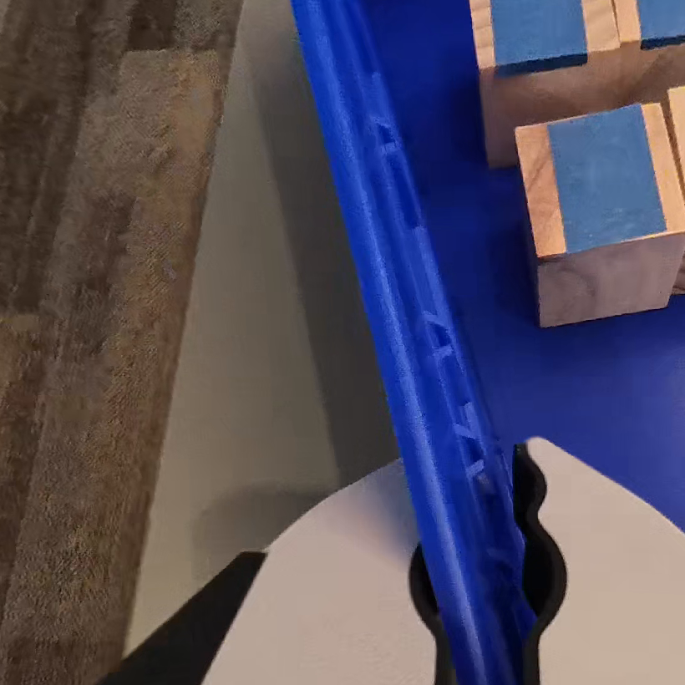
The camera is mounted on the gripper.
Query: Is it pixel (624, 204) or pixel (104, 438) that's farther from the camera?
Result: Pixel (104, 438)
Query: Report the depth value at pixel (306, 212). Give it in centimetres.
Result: Roughly 24.6 cm
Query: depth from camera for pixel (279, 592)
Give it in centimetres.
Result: Roughly 8.7 cm
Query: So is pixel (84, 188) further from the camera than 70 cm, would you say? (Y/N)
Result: Y
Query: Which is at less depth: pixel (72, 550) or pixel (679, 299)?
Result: Pixel (679, 299)
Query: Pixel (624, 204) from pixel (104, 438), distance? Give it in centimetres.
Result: Roughly 104.5 cm
